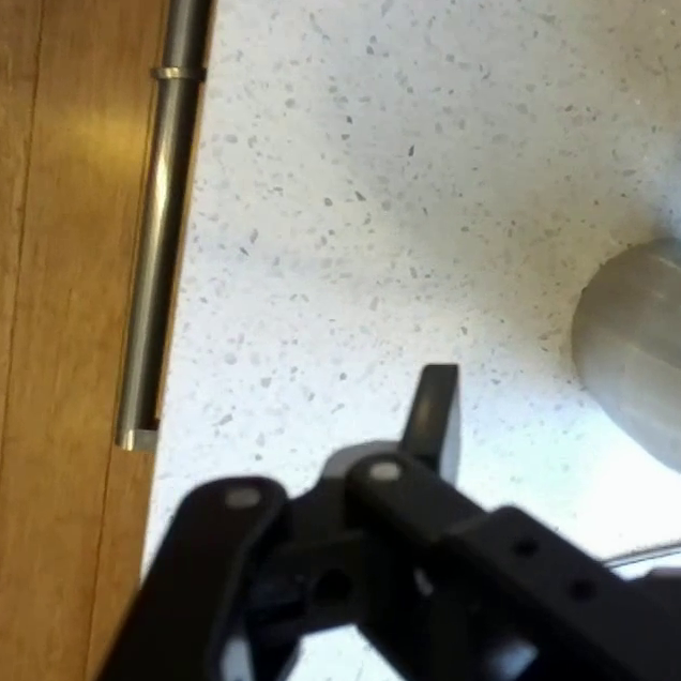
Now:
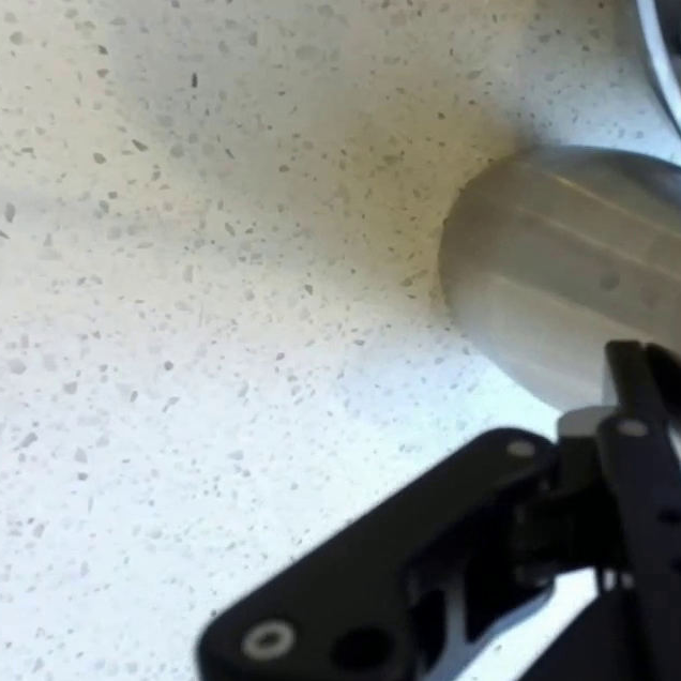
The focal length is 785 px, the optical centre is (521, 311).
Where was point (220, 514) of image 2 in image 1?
hidden
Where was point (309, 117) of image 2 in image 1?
[492, 190]
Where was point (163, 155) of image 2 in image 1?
[375, 206]
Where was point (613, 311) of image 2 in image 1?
out of view
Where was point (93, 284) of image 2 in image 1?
[302, 301]
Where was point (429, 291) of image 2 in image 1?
[560, 347]
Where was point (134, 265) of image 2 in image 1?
[335, 290]
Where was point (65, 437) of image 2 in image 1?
[253, 422]
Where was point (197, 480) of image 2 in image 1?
hidden
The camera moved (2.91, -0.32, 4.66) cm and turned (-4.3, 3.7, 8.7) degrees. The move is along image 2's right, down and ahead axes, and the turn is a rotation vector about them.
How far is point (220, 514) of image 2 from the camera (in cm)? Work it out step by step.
Match in image 1: hidden, so can't triangulate
Depth ≈ 27.4 cm
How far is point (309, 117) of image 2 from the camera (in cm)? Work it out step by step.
Match in image 1: (492, 190)
Lens distortion: small
With the camera's turn undone = (492, 190) rotated by (4.3, -3.7, -8.7) degrees = (418, 138)
Shift in x = 418 − 309 = 109 px
Pixels from centre = 418 − 521 = -103 px
Depth = (focal length × move right − pixels from centre × move ahead) ÷ shift = (785 × 2.91 − (-103) × 4.66) ÷ 109 = (2284.35 − (-479.98)) ÷ 109 = 2764.33 ÷ 109 = 25.4 cm
